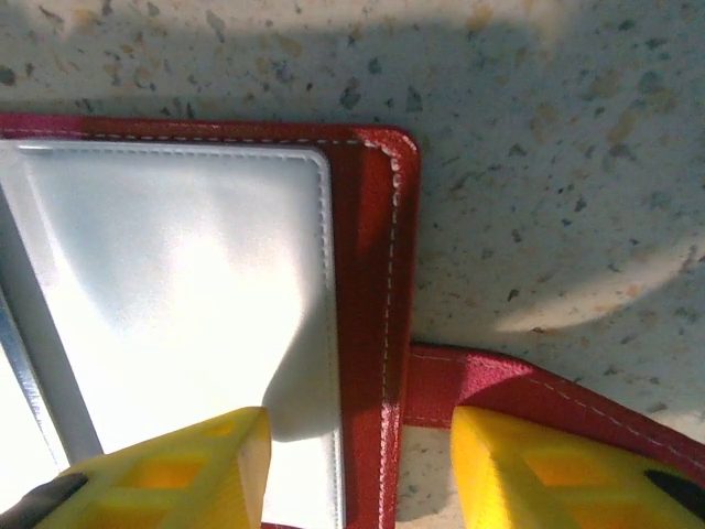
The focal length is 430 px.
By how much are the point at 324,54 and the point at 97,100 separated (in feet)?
0.138

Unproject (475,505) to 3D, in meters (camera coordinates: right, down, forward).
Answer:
(0.022, 0.043, 0.077)

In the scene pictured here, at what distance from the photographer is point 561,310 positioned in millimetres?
77

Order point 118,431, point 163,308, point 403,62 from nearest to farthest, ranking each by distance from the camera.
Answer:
point 403,62, point 163,308, point 118,431

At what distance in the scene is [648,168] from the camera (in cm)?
6.5

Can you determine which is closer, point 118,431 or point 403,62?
point 403,62

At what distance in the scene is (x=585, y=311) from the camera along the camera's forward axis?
0.076 m

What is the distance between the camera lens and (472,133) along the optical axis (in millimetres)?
67

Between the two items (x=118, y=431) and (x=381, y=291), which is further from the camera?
(x=118, y=431)

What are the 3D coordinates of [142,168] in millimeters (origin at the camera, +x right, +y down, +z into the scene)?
(-36, -17, 73)

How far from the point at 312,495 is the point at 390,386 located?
4.0 centimetres

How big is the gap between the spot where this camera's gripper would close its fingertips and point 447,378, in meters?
0.024

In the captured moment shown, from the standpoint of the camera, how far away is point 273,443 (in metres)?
0.098

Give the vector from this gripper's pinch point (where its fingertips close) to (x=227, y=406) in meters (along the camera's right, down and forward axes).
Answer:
(-0.029, -0.004, 0.002)

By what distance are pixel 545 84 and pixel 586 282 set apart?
3.4cm

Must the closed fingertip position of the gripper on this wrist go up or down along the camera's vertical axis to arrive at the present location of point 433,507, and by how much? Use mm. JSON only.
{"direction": "down", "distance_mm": 25}

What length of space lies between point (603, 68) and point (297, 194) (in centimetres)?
4.8

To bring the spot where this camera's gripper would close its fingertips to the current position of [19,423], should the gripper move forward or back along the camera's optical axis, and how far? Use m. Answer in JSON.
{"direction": "forward", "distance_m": 0.024}

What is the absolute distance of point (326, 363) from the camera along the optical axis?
8.4cm

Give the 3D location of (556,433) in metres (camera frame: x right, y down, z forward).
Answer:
(0.036, 0.029, 0.076)

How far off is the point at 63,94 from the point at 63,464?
101 millimetres

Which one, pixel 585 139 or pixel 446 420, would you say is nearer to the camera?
pixel 585 139

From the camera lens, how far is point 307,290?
7.7 cm

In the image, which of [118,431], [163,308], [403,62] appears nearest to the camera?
[403,62]

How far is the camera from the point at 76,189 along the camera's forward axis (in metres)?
0.077

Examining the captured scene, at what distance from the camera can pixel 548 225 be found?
7.1cm

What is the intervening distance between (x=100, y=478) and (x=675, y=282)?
0.313ft
